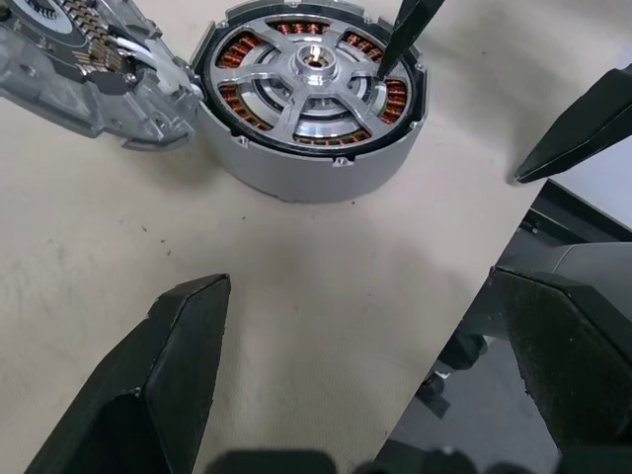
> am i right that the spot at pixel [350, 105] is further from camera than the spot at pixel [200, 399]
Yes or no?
yes
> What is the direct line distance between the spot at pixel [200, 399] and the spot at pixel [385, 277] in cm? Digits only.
8.9
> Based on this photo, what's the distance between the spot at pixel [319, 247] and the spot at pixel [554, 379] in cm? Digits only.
9.2
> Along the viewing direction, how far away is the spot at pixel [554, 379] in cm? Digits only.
7.6
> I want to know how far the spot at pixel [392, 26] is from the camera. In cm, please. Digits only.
17.4
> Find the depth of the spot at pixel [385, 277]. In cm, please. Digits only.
15.0
